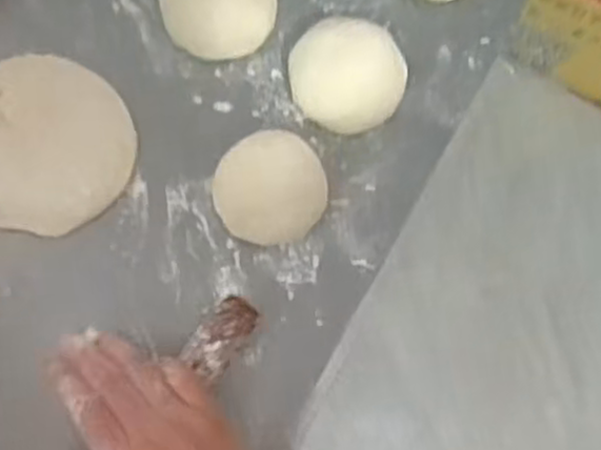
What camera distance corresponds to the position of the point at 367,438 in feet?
4.240

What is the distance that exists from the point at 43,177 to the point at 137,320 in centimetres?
10.2

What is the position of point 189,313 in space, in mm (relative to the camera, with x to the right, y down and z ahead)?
(-67, 54, 457)

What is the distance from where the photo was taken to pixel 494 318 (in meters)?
1.352

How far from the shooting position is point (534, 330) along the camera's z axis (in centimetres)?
136.8

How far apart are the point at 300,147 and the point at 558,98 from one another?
3.479ft

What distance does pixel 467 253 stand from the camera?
1.347m

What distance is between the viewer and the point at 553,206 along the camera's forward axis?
1.427 m

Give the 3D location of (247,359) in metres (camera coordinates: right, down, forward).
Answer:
(-0.032, 0.081, 0.460)

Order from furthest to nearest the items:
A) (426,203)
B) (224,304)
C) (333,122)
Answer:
(426,203), (333,122), (224,304)

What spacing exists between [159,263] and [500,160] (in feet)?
3.387

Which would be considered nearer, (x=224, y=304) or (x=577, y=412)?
(x=224, y=304)

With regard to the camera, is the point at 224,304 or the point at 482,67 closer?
the point at 224,304

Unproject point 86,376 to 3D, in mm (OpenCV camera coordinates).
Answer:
(-117, 83, 405)

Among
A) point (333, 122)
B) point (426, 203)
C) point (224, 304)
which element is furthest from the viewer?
point (426, 203)

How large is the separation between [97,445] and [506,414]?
105.9 centimetres

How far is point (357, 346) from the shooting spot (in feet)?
4.299

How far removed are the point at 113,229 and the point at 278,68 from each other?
0.146 metres

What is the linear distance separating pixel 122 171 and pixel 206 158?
5.4 centimetres

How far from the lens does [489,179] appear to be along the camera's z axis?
4.521 feet

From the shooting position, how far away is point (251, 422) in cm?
45.0

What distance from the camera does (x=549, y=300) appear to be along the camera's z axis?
1385mm

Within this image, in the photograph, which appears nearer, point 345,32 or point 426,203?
point 345,32
